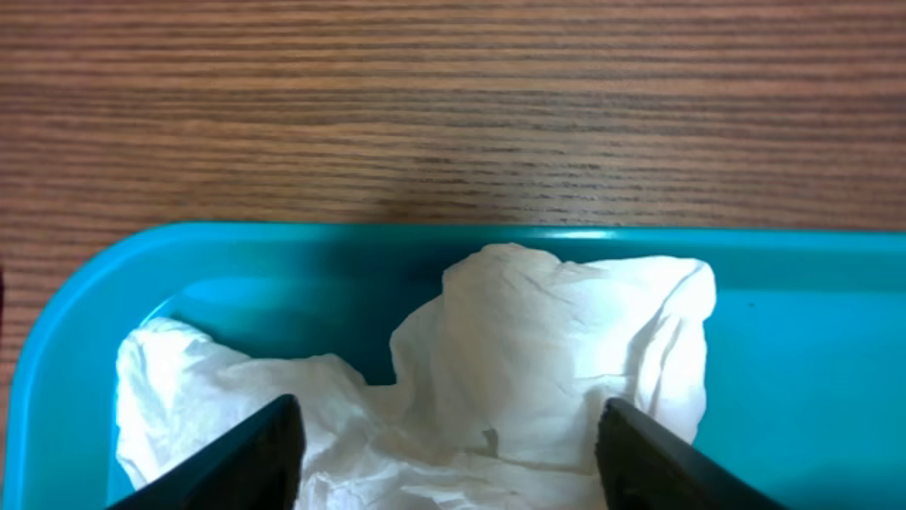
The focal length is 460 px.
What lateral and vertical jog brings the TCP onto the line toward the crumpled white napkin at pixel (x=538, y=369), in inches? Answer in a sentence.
The sideways and vertical offset from the gripper's axis to the crumpled white napkin at pixel (x=538, y=369) is 0.7 inches right and 0.4 inches up.

